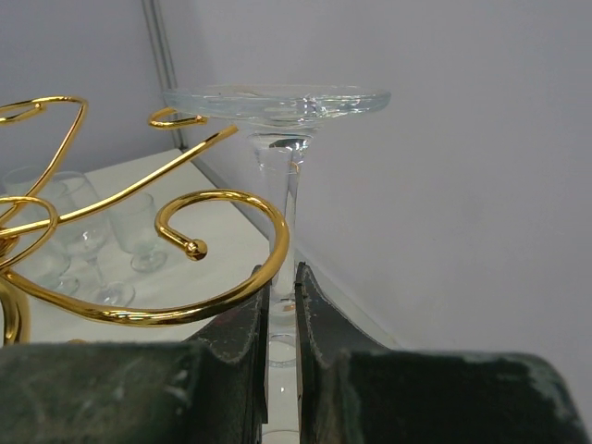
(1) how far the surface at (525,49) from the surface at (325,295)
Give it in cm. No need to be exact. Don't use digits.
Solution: thirty-nine centimetres
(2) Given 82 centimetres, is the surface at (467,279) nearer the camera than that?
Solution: yes
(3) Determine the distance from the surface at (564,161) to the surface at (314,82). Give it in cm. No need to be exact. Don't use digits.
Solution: twenty-nine centimetres
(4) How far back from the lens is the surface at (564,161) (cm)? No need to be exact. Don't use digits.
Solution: twenty-five centimetres
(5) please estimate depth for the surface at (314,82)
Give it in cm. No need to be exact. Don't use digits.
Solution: forty-five centimetres
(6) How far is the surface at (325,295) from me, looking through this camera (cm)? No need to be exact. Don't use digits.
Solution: fifty-four centimetres
